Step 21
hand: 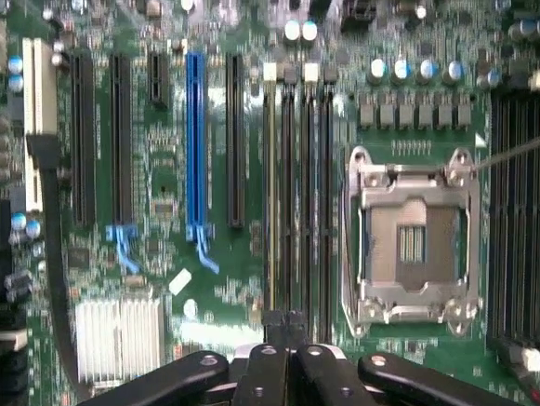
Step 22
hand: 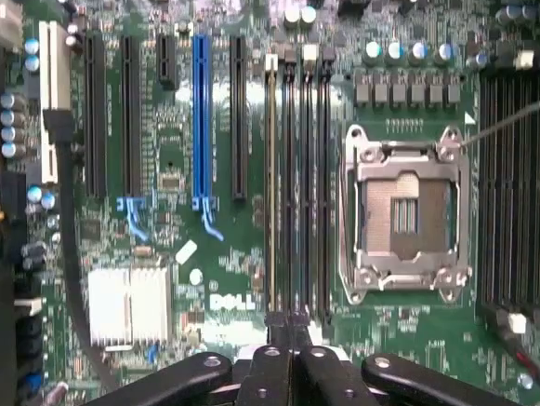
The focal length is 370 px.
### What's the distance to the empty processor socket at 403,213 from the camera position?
21.3 cm

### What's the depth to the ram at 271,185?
21.2 cm

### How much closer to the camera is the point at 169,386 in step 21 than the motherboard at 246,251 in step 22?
12.8 cm

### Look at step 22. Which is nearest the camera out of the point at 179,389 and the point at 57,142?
the point at 179,389

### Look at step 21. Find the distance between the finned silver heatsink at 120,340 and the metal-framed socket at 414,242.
16.8 cm

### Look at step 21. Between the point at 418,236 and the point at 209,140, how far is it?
12.6 cm

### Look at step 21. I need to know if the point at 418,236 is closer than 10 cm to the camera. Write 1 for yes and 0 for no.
0

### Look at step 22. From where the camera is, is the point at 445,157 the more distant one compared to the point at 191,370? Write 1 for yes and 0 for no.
1

